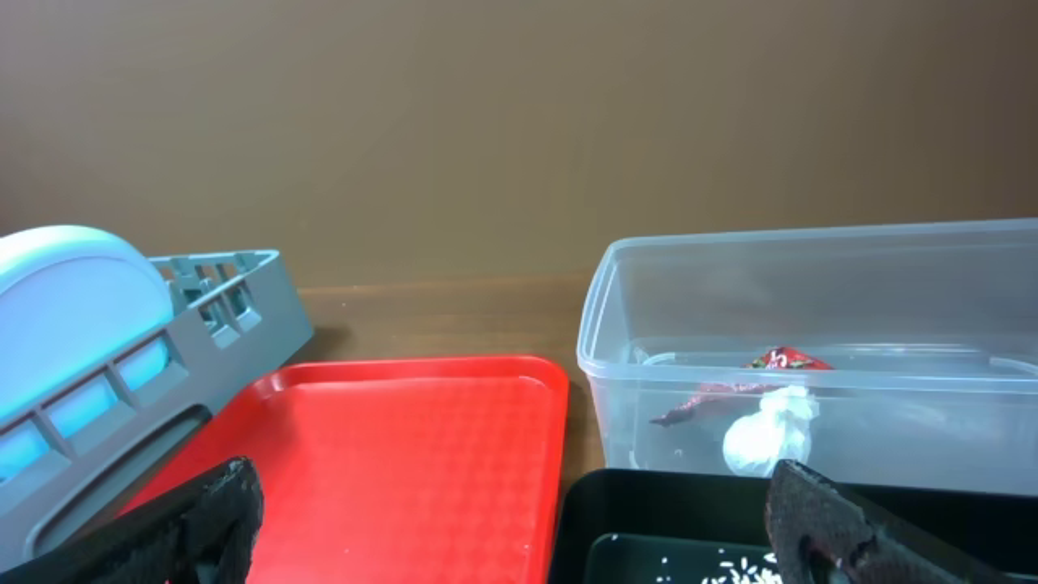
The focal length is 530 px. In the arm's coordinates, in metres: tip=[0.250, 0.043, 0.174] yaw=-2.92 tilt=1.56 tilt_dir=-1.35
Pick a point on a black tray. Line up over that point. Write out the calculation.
Black tray: at (701, 508)
Where the gripper would land: below the image
Error right in the image ≈ 0.076 m
Error up in the image ≈ 0.137 m
Image right, in the arm's axes = (cos(yaw), sin(yaw)) = (cos(-2.92), sin(-2.92)) = (-0.976, -0.220)
Image up, in the arm's axes = (-sin(yaw), cos(yaw)) = (0.220, -0.976)
Move = error right × image right + error up × image up = 0.076 × (-0.976, -0.220) + 0.137 × (0.220, -0.976) = (-0.044, -0.150) m
New position = tip + move = (0.250, 0.043) + (-0.044, -0.150) = (0.206, -0.107) m
Length of the move = √((-0.044)² + (-0.150)²) = 0.156 m
Lined up before moving (within 0.02 m)? 0.156 ≥ 0.02, so no
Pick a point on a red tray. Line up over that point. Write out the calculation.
Red tray: at (401, 448)
Where the gripper would land: below the image
Error right in the image ≈ -0.115 m
Error up in the image ≈ 0.234 m
Image right, in the arm's axes = (cos(yaw), sin(yaw)) = (cos(-2.92), sin(-2.92)) = (-0.976, -0.220)
Image up, in the arm's axes = (-sin(yaw), cos(yaw)) = (0.220, -0.976)
Move = error right × image right + error up × image up = -0.115 × (-0.976, -0.220) + 0.234 × (0.220, -0.976) = (0.164, -0.203) m
New position = tip + move = (0.250, 0.043) + (0.164, -0.203) = (0.414, -0.160) m
Length of the move = √(0.164² + (-0.203)²) = 0.261 m
Lined up before moving (within 0.02 m)? 0.261 ≥ 0.02, so no
